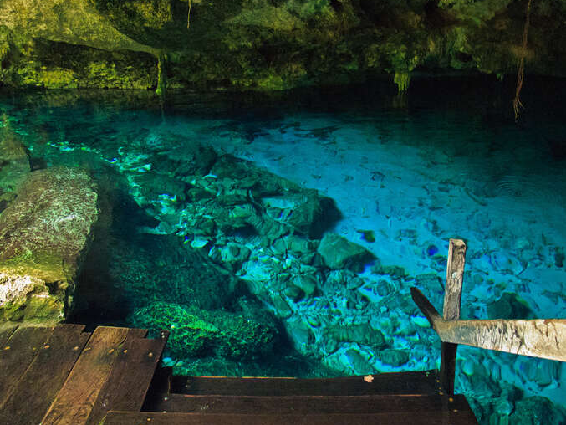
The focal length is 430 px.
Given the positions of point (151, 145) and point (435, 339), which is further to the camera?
point (151, 145)

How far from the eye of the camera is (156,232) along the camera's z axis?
18.3 ft

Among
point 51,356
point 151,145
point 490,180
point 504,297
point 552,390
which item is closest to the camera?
point 51,356

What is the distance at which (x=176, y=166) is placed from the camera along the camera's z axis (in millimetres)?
7297

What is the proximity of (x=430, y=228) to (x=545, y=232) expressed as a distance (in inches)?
58.3

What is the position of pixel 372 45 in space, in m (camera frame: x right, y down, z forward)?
(2.25, -4.17, 10.76)

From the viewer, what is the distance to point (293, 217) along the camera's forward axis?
5.78 meters

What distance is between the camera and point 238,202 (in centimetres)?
631

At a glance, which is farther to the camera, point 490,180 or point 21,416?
point 490,180

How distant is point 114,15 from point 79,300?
621 cm

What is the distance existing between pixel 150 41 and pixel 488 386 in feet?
29.3

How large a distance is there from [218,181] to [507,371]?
479 centimetres

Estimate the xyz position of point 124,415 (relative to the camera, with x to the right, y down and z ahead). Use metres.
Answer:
(-0.76, 0.97, 2.06)

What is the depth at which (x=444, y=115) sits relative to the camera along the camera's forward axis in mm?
9676

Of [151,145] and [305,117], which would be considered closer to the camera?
[151,145]

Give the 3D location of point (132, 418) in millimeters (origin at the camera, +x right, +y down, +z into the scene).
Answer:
(-713, 978, 2035)

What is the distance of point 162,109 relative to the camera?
32.7 ft

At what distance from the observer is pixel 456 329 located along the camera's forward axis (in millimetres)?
2252

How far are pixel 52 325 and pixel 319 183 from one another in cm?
472

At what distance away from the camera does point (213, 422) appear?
2017mm

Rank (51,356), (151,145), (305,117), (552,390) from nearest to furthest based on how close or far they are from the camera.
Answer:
(51,356) → (552,390) → (151,145) → (305,117)

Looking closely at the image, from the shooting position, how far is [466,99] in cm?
1087

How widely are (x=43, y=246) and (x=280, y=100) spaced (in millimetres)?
7660
